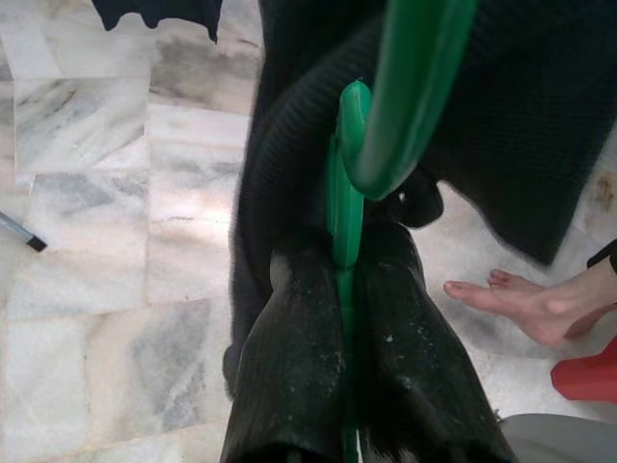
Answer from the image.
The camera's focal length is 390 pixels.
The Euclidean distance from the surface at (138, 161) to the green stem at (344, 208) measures 98.1 cm.
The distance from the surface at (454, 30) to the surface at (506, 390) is 93.0 cm.
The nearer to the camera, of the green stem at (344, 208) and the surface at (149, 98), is the green stem at (344, 208).
